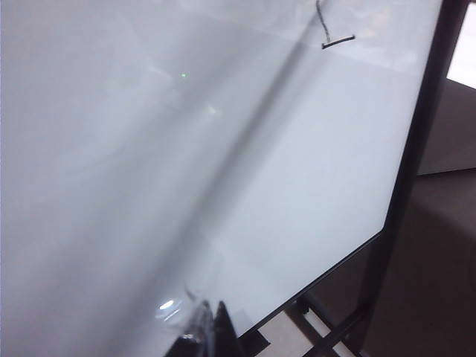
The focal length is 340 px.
how far left or right do the fingers have to go to be in line with the whiteboard at <192, 152>
Use centimetres. Round it.
left: 4 cm
